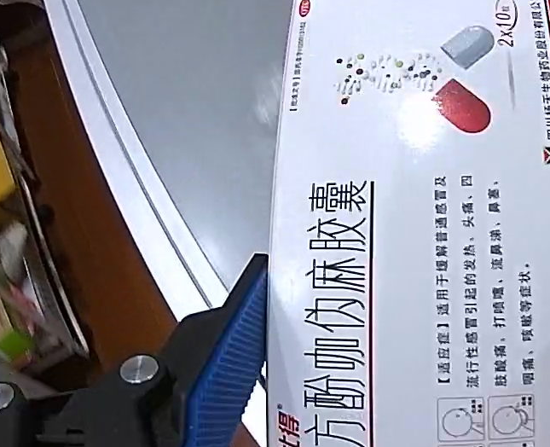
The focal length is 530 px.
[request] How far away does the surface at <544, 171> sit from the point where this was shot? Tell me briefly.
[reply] The surface at <544, 171> has a depth from the camera of 10.0 centimetres.
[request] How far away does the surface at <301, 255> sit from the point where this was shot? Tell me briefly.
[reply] The surface at <301, 255> has a depth from the camera of 11.3 centimetres.
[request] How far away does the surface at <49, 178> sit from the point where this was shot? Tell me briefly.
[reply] The surface at <49, 178> has a depth from the camera of 126.2 centimetres.
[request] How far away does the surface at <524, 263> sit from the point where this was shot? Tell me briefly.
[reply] The surface at <524, 263> has a depth from the camera of 9.7 centimetres.
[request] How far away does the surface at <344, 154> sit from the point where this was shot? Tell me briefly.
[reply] The surface at <344, 154> has a depth from the camera of 11.5 centimetres.
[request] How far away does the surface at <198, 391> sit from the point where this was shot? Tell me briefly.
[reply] The surface at <198, 391> has a depth from the camera of 8.2 centimetres.
